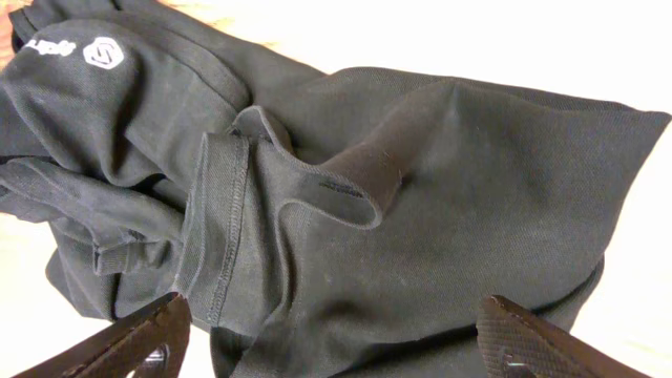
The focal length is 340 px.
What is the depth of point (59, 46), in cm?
18.7
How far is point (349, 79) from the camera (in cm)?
18.2
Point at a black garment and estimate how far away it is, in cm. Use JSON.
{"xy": [351, 198], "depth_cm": 15.3}
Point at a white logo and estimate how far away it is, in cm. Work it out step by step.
Location: (103, 54)
Edges: (91, 64), (117, 43)
Apparent span = √((117 − 91)² + (64 − 43)²) = 33 px
Actual span ≈ 1.7 cm
Depth = focal length × actual span / apparent span = 340 × 1.7 / 33 = 17.5 cm
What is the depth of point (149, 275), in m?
0.223
